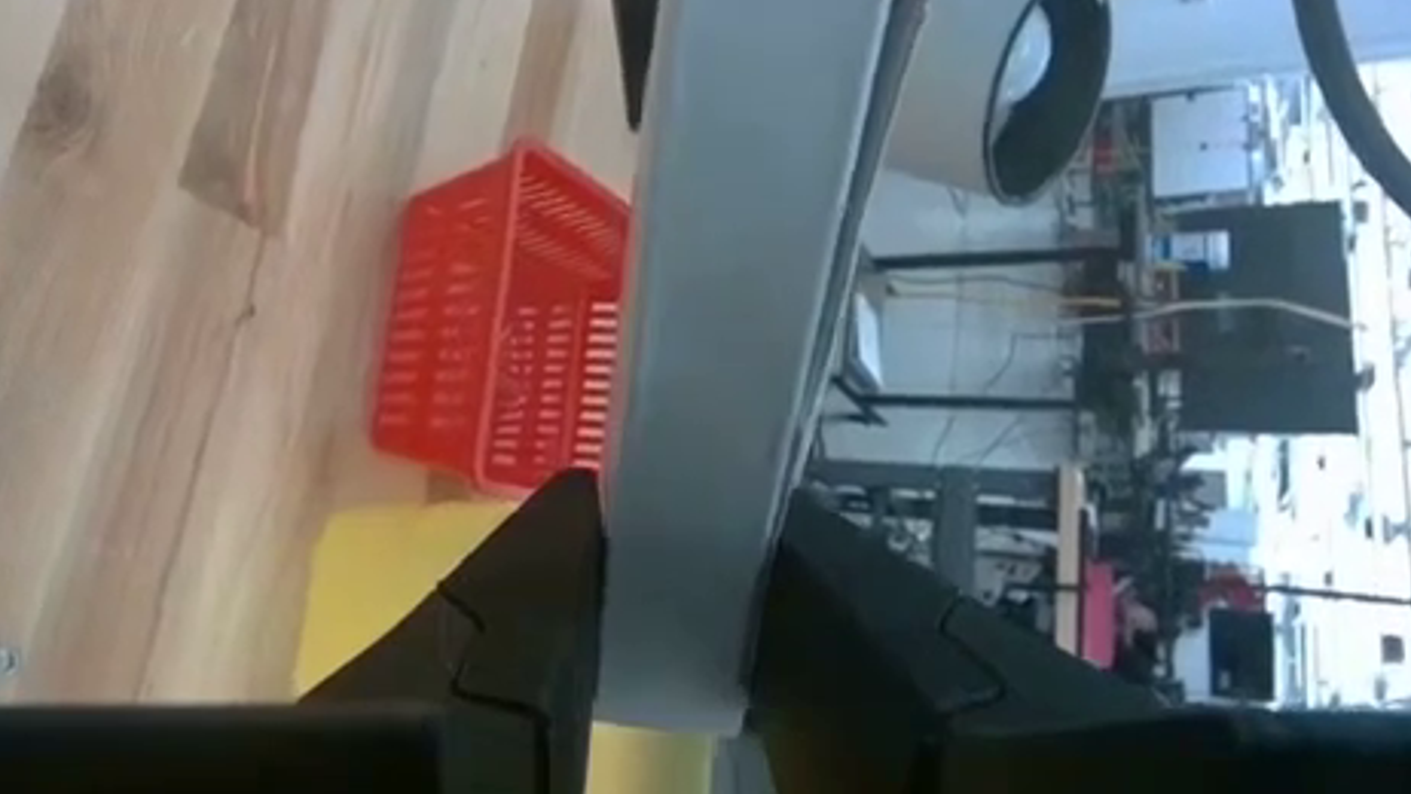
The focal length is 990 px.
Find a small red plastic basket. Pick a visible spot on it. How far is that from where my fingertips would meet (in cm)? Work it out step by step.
Where the fingertips would meet: at (669, 504), depth ~ 10.9 cm
Small red plastic basket: at (490, 340), depth ~ 30.0 cm
Ahead = object depth - fingertip depth = 30.0 - 10.9 = 19.1 cm
Right of the fingertips ~ -3.6 cm
Down from the fingertips ~ -1.7 cm
Straight-line distance = sqrt(ahead**2 + right**2 + down**2) = sqrt(19.1**2 + (-3.6)**2 + (-1.7)**2) = 19.5 cm
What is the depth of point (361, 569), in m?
0.300
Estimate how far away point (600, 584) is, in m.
0.090
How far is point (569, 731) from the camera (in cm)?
7.3
